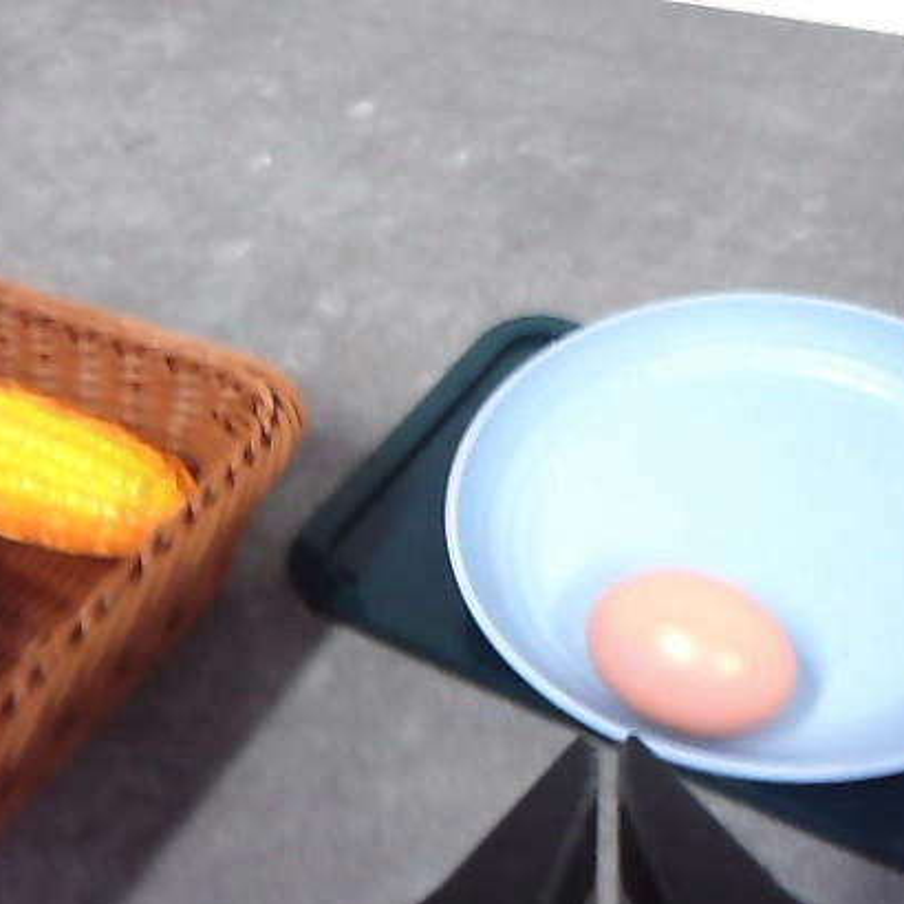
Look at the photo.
**Disregarding distance from the camera, which is smaller: the light blue plate near (827, 457) or the egg?
[a] the light blue plate
[b] the egg**
b

**Across the image, toward the light blue plate near (827, 457), which way does the egg need to go? Left or right?
[a] left
[b] right**
b

**Considering only the image's vertical axis, to reach the egg, which way does the light blue plate near (827, 457) need to move?
[a] down
[b] up**
a

